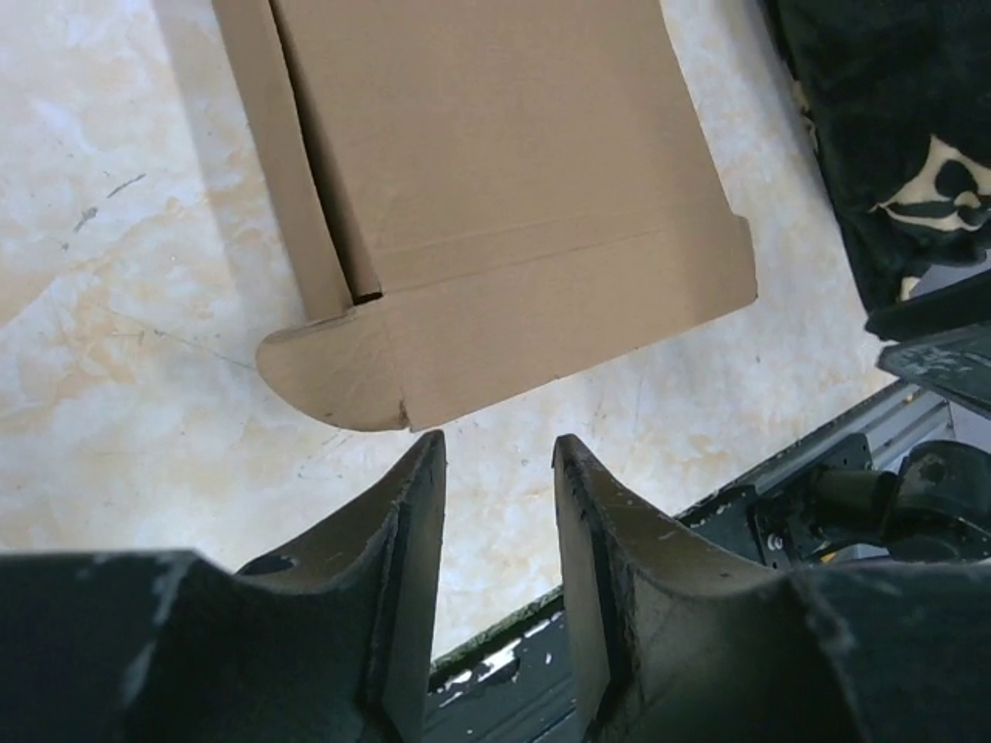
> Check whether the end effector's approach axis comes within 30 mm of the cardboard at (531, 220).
No
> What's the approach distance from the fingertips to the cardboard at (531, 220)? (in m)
0.163 m
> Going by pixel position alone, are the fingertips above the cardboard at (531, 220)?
No
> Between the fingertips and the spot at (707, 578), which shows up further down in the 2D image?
The spot at (707, 578)
